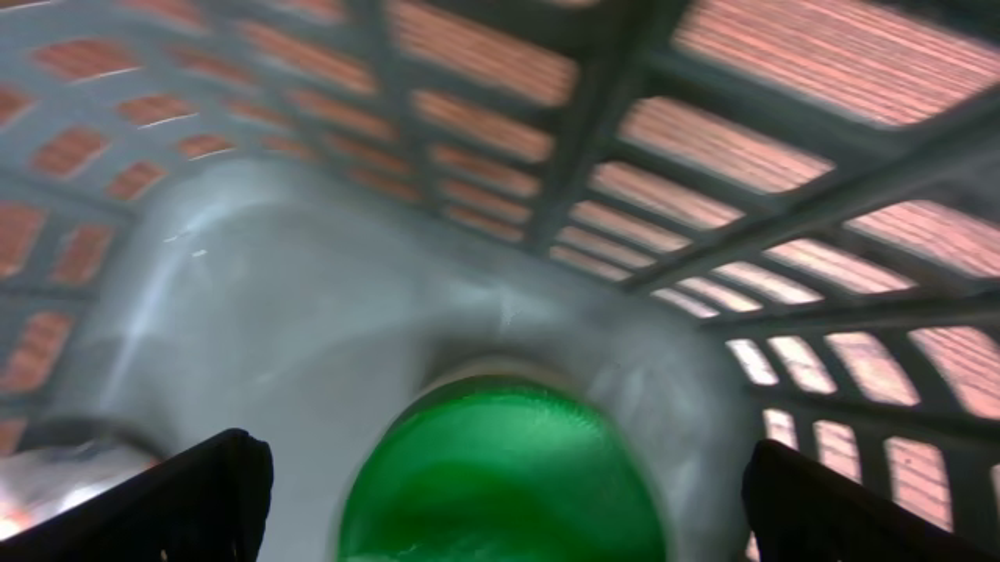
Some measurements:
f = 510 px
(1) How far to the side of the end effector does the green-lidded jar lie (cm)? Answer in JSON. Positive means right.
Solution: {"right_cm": 0.1}
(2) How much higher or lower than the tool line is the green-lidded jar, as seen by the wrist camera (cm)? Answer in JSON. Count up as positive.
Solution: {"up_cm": -0.3}
